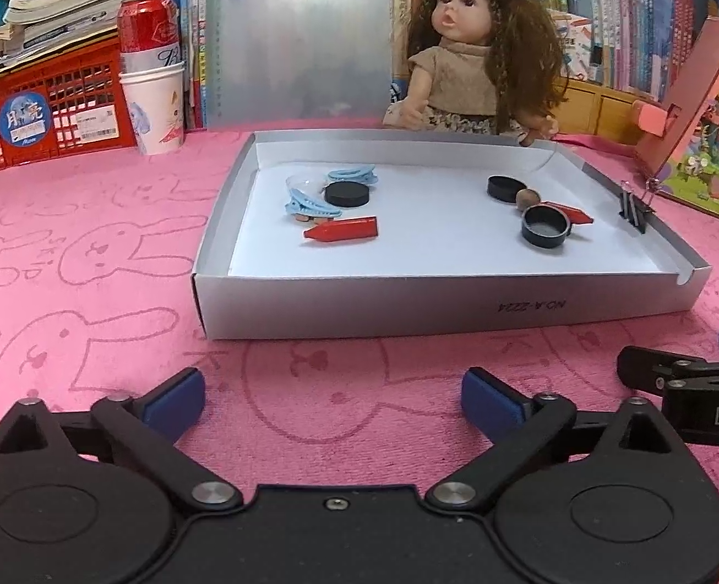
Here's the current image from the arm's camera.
<question>please estimate depth for the white paper cup @ column 157, row 109</question>
<answer>14.6 inches</answer>
<question>please estimate depth for the red crayon @ column 342, row 229</question>
<answer>9.6 inches</answer>
<question>please estimate depth for the red basket @ column 36, row 115</question>
<answer>15.2 inches</answer>
<question>please estimate depth for pixel column 413, row 331</question>
<answer>7.2 inches</answer>
<question>please estimate depth for the black disc @ column 348, row 195</question>
<answer>11.3 inches</answer>
<question>please estimate depth for the red can @ column 148, row 32</question>
<answer>12.3 inches</answer>
<question>checking depth order, the doll @ column 470, row 49 or the pink rabbit-print worktop @ column 63, row 258 nearer the camera?</question>
<answer>The pink rabbit-print worktop</answer>
<question>How far away from the viewer does the brown nut @ column 527, row 198 sit?</question>
<answer>11.3 inches</answer>
